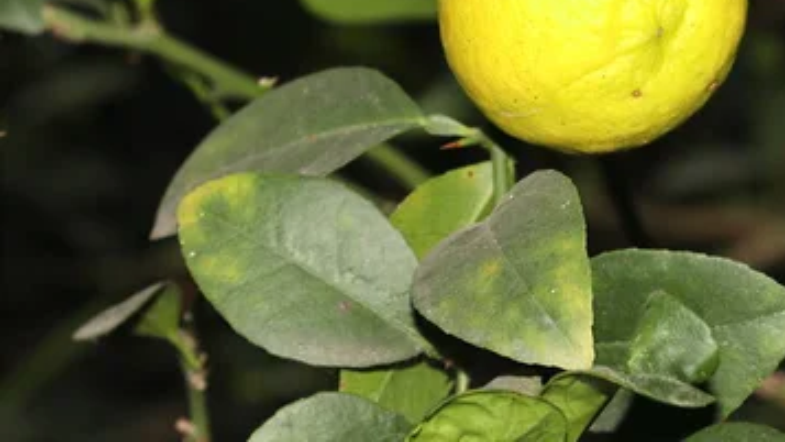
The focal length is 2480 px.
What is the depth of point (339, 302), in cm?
46.4
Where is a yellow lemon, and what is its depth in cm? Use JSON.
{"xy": [592, 1], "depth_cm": 45.6}
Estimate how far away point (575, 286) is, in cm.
43.1
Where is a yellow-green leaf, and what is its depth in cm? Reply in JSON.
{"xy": [302, 269], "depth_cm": 46.4}
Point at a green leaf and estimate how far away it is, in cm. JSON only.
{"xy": [297, 133], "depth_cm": 49.0}
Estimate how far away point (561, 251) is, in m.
0.436
